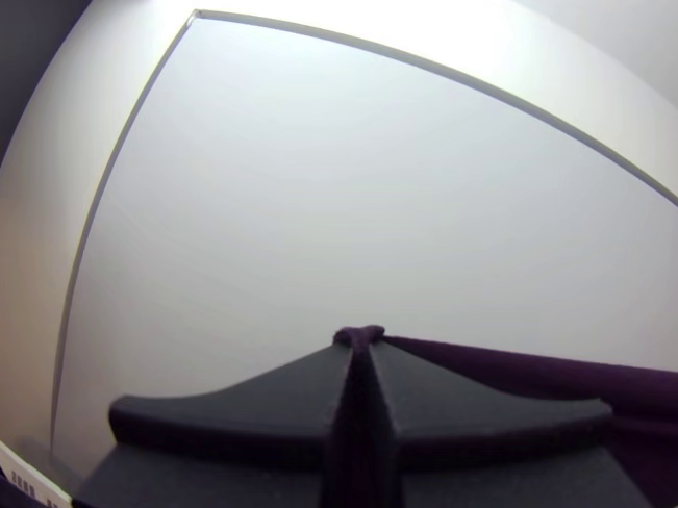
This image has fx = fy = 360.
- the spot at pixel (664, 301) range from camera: 70.2 cm
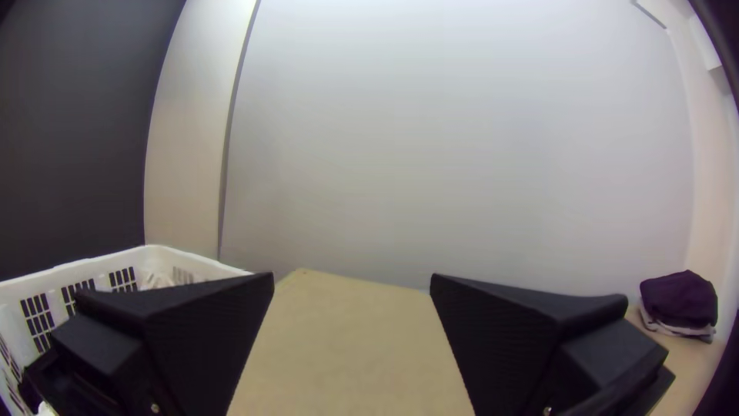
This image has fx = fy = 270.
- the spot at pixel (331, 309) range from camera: 42.7 cm
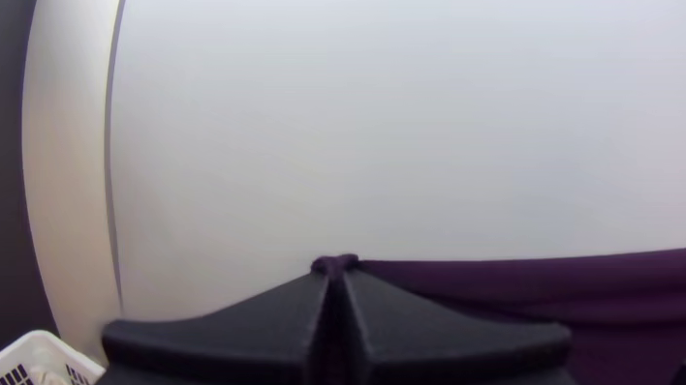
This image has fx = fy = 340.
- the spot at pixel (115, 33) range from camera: 50.2 cm
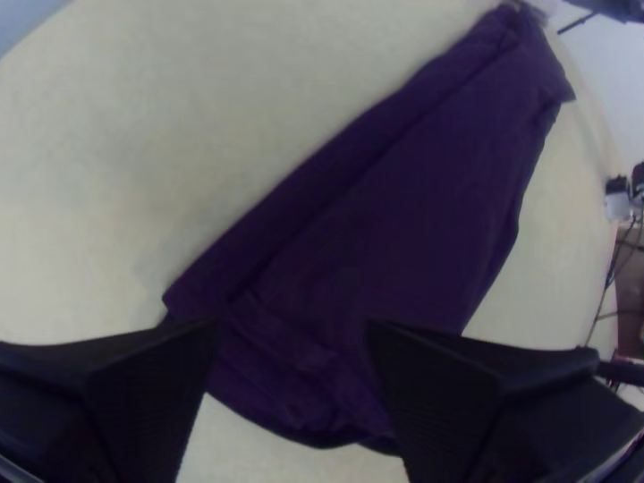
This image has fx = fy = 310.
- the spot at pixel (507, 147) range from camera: 25.6 cm
